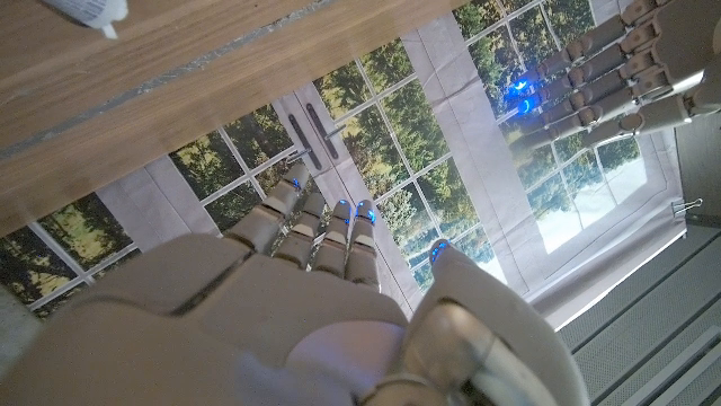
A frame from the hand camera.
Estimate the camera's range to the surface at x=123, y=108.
Approx. 29.5 cm.

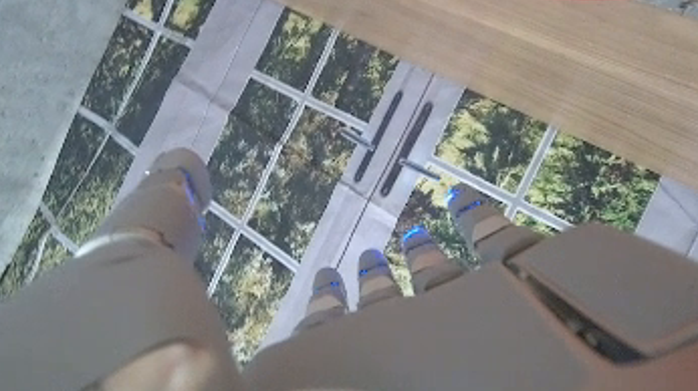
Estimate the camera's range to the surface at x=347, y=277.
Approx. 57.3 cm.

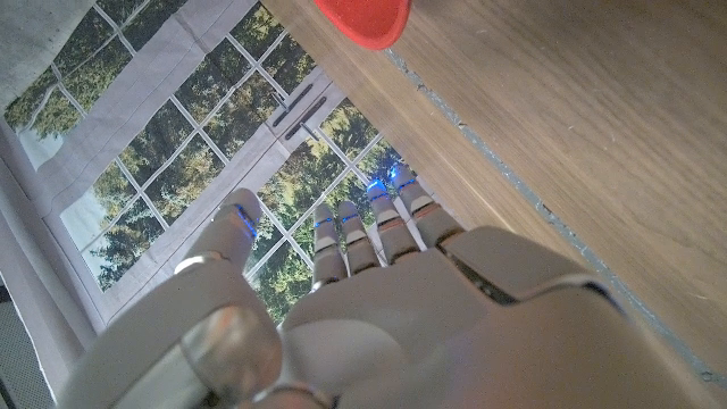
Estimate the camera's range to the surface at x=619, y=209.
Approx. 18.0 cm.

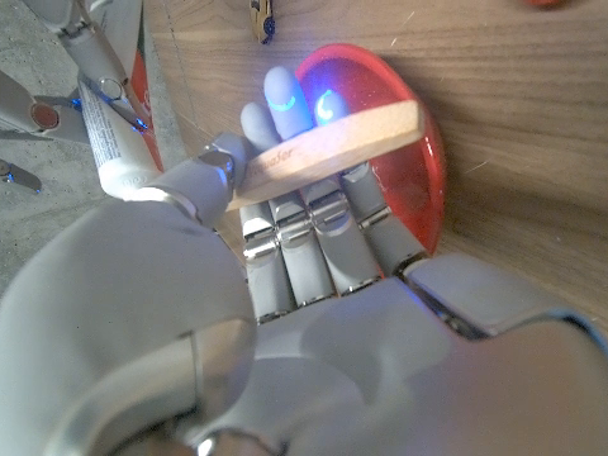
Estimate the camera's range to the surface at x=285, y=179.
Approx. 11.3 cm.

